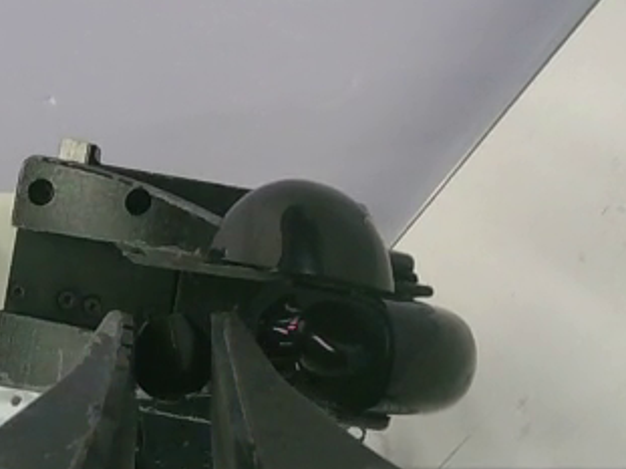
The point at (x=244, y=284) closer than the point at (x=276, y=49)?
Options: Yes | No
Yes
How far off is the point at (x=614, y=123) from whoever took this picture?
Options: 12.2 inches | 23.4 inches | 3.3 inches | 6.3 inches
23.4 inches
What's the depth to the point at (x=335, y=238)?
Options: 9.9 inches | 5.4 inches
5.4 inches
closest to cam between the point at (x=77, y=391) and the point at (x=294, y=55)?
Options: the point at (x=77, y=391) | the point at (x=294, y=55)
the point at (x=77, y=391)
